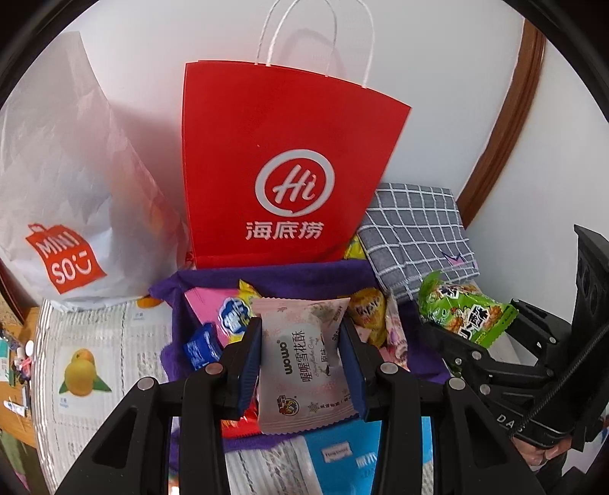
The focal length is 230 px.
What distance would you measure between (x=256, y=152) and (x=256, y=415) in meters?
0.238

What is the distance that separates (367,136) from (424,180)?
1.150ft

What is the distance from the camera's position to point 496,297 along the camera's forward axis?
50.4 cm

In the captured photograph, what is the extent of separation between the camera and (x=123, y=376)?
0.622 feet

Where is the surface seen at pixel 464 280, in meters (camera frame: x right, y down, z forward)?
(0.345, 0.033, 0.401)

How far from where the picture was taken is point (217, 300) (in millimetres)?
225

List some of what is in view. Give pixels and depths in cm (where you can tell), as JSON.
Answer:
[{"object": "white fruit-print cloth", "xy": [95, 343]}, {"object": "orange logo", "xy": [66, 259]}, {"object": "purple fleece cloth", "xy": [267, 278], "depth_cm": 30.7}]

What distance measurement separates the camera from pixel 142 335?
23.1 centimetres

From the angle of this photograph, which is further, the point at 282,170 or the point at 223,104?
the point at 282,170

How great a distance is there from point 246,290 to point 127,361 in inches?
6.92

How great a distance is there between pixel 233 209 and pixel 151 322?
0.574 ft

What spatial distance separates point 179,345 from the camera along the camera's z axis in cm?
21.0

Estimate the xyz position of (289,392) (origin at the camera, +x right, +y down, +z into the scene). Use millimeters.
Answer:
(-5, 59, 96)

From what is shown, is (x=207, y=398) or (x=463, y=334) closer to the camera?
(x=207, y=398)

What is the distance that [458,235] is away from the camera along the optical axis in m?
0.468

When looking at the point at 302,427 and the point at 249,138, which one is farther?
the point at 249,138

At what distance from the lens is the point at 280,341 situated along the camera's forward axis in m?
0.103

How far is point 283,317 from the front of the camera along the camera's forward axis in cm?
10.8
